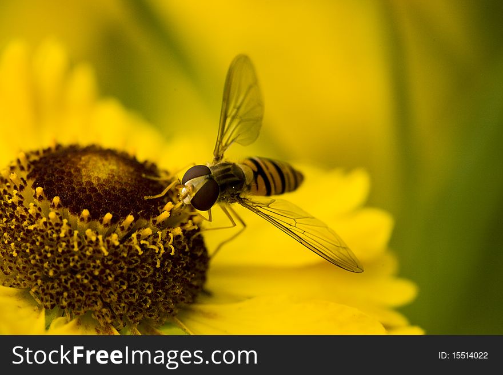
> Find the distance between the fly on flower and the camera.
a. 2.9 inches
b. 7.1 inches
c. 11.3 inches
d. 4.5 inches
a
